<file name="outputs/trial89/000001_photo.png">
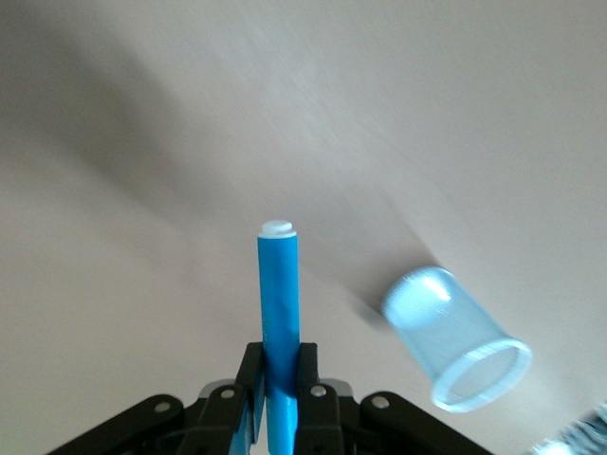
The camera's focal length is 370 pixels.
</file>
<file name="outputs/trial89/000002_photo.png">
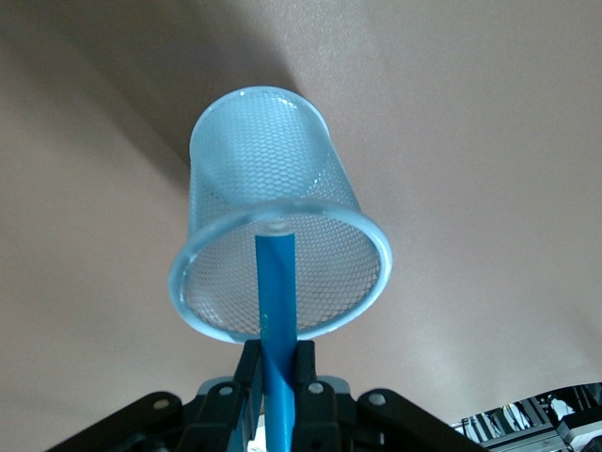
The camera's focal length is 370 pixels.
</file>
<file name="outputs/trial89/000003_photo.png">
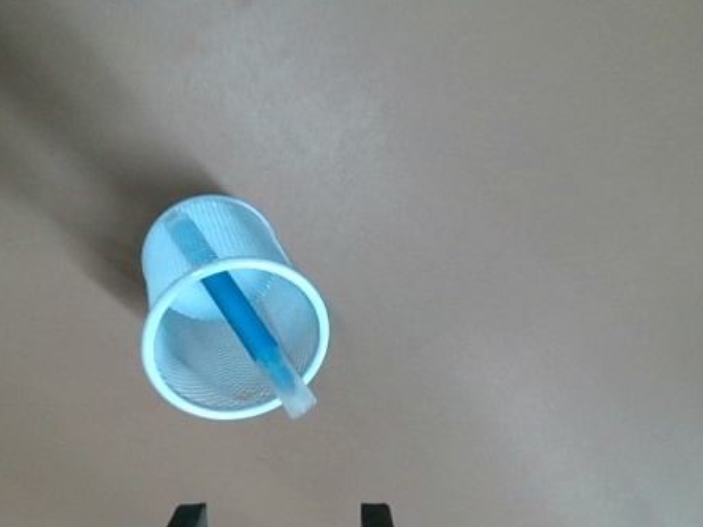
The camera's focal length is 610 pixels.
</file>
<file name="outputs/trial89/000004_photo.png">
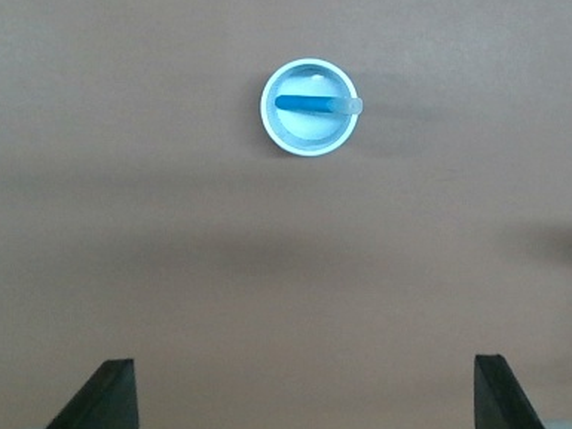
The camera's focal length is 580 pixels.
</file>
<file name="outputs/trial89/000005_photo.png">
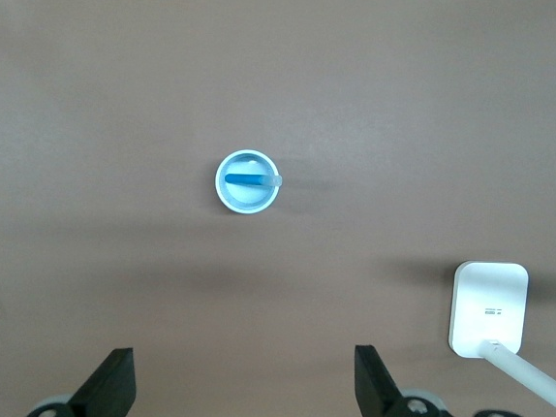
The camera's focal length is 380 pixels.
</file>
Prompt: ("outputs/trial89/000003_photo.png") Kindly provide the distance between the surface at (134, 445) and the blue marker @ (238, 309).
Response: 16.3 centimetres.

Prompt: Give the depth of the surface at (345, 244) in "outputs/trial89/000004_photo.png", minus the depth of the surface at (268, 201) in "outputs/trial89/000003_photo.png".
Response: 28.6 centimetres.

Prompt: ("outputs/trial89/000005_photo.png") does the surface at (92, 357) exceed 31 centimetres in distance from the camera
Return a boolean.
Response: True

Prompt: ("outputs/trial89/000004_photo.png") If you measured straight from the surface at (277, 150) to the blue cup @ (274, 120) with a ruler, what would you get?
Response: 6.2 centimetres.

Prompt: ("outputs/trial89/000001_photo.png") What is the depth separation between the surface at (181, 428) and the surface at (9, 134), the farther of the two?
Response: 8.7 centimetres.

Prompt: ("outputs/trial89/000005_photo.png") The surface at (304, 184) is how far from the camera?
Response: 62.6 centimetres.

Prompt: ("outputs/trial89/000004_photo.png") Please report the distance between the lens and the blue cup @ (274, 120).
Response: 57.3 centimetres.

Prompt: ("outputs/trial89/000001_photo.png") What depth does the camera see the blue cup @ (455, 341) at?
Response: 29.5 centimetres.

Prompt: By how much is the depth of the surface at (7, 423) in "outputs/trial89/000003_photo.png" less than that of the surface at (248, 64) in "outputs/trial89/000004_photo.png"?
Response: 25.3 centimetres.

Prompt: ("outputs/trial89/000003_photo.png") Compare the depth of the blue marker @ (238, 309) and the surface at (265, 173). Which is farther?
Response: The surface at (265, 173).

